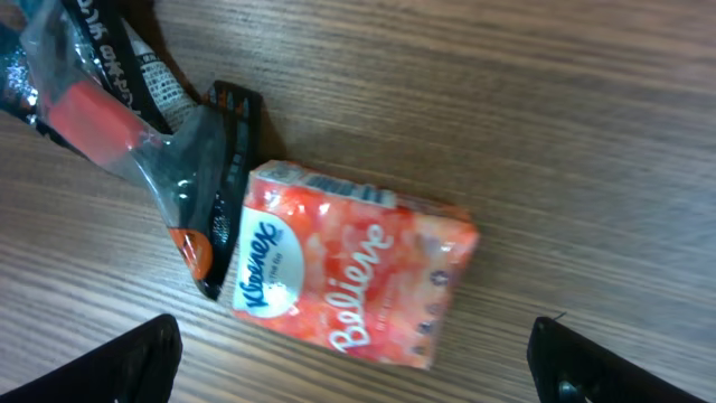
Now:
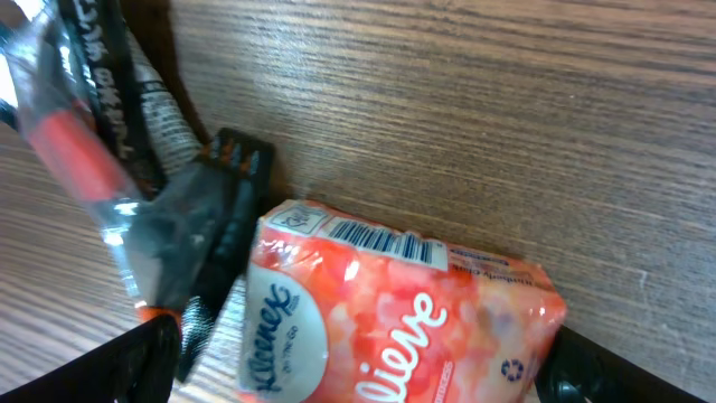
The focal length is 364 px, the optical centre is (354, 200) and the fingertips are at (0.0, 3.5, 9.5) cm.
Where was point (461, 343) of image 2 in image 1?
[403, 259]
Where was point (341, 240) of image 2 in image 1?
[315, 187]
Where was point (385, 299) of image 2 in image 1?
[348, 230]
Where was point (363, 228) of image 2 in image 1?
[331, 181]
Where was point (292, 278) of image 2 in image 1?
[277, 216]
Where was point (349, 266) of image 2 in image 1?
[321, 206]
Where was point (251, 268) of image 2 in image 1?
[244, 210]
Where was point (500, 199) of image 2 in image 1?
[438, 160]
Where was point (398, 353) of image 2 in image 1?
[357, 269]
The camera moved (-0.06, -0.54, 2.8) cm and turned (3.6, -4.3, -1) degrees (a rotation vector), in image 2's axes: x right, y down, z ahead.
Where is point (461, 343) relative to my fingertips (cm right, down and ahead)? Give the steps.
In image 1: (403, 259)
Lens distortion: small
Without the rotation = (403, 259) rotated by (-3.6, 4.3, 1) degrees = (431, 285)
Shift in y = 285 - 343 = -58 px
Pixels from centre = 285 - 200 = 85 px
Depth = (focal length · move down - pixels from centre · move ahead) / shift = (364 · (-0.54) - 85 · 2.8) / (-58) = (-196.56 - 238) / (-58) = -434.56 / (-58) = 7.5 cm
Right of the camera = (x - centre x) · depth / focal length = (461 - 354) · 7.5 / 364 = 2.2 cm
Down from the camera = (y - centre y) · depth / focal length = (343 - 200) · 7.5 / 364 = 2.9 cm
Offset = (right, down, depth) - fingertips = (2.2, 2.9, 7.5) - (0.0, 3.5, 9.5) = (2.2, -0.6, -2.0) cm
Would closing now pinch that exact spot? maybe
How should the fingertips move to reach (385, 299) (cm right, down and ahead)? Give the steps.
In image 1: (348, 230)
Lens distortion: small
Without the rotation = (348, 230) rotated by (-3.6, 4.3, 1) degrees = (375, 253)
Shift in y = 253 - 299 = -46 px
Pixels from centre = 253 - 200 = 53 px
Depth = (focal length · move down - pixels from centre · move ahead) / shift = (364 · (-0.54) - 53 · 2.8) / (-46) = (-196.56 - 148.4) / (-46) = -344.96 / (-46) = 7.5 cm
Right of the camera = (x - centre x) · depth / focal length = (385 - 354) · 7.5 / 364 = 0.6 cm
Down from the camera = (y - centre y) · depth / focal length = (299 - 200) · 7.5 / 364 = 2.0 cm
Offset = (right, down, depth) - fingertips = (0.6, 2.0, 7.5) - (0.0, 3.5, 9.5) = (0.6, -1.5, -2.0) cm
Would closing now pinch that exact spot? no
